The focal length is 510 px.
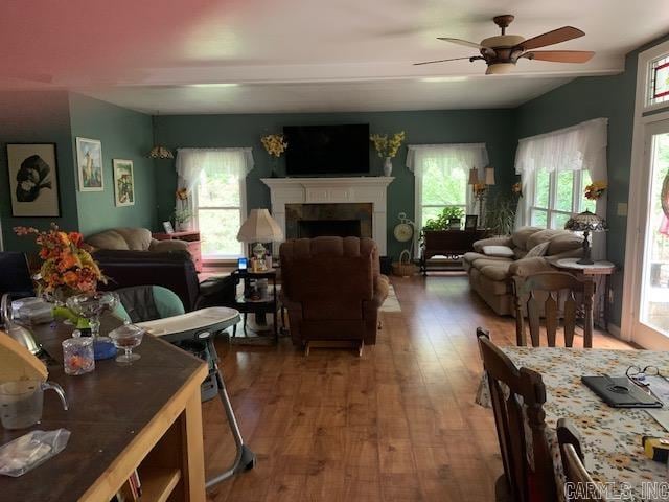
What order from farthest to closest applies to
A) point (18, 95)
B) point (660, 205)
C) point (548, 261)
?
point (18, 95) → point (548, 261) → point (660, 205)

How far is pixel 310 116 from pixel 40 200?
13.6 feet

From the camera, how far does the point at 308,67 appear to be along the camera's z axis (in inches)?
189

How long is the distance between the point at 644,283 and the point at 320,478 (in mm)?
3375

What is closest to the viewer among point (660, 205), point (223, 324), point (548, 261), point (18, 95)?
point (223, 324)

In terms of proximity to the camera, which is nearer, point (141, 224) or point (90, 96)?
point (90, 96)

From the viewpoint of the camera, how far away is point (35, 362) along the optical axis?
1.25 m

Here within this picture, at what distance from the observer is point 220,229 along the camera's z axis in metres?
8.79

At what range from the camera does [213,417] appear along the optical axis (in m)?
3.14

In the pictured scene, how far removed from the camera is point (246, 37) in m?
3.84

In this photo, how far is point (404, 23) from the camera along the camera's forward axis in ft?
11.7

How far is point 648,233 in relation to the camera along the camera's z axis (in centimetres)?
424

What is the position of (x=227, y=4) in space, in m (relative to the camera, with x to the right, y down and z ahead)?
(-0.66, -1.51, 3.12)

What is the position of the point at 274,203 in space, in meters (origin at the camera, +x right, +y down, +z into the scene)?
(-0.98, -0.78, 8.33)

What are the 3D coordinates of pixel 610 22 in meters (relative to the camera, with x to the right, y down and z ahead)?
(1.96, -1.62, 3.61)

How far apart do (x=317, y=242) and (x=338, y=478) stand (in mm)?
1898

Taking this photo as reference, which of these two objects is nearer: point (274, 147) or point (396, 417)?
point (396, 417)

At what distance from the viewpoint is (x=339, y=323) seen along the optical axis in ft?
13.7

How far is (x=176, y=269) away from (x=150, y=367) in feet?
8.73

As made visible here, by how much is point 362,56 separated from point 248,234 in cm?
188

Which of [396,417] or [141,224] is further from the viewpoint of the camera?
[141,224]

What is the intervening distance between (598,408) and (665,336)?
3.04 metres

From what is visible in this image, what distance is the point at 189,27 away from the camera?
11.7ft
